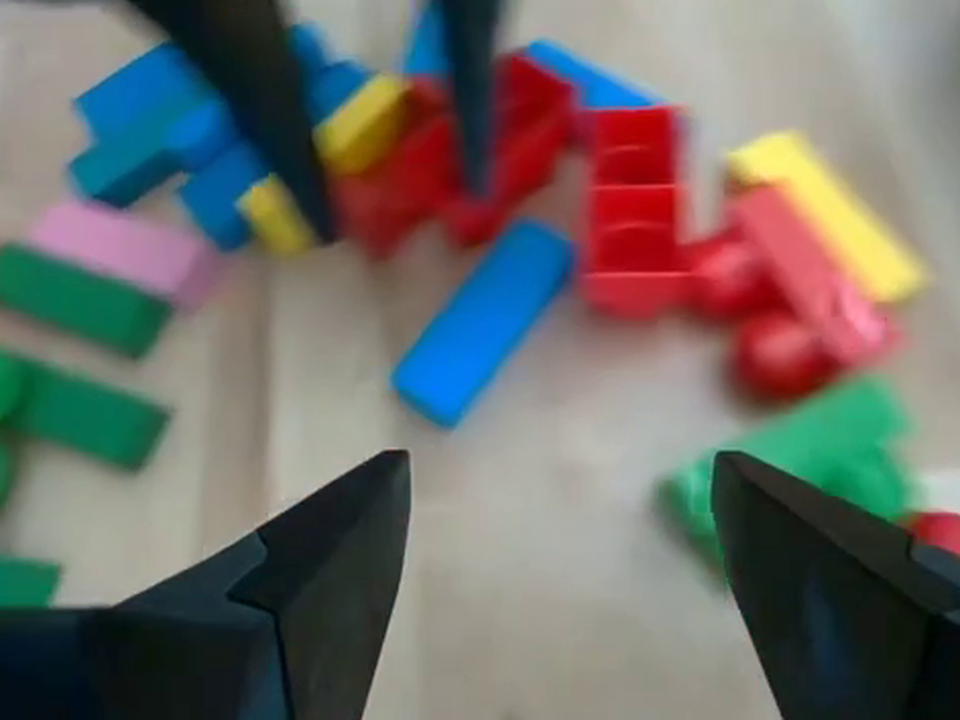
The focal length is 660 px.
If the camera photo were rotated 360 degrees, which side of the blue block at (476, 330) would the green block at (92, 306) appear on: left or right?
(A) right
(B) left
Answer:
(B) left
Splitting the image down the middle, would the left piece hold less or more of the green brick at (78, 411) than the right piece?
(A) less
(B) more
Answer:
(B) more
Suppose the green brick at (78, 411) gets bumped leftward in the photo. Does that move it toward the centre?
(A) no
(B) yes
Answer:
(A) no
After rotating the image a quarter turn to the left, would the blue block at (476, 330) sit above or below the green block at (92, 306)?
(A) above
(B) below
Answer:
(A) above
